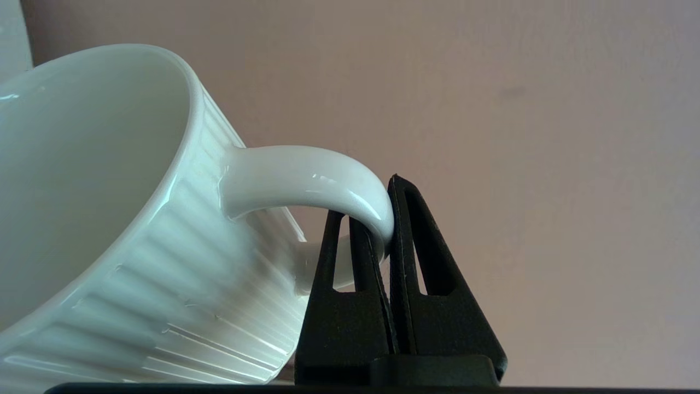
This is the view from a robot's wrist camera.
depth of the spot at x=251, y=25 25.0 centimeters
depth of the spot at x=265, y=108 27.7 centimeters
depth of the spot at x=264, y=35 25.1 centimeters
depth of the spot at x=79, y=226 12.5 centimeters
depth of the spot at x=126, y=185 12.8 centimeters
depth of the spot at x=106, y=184 12.6 centimeters
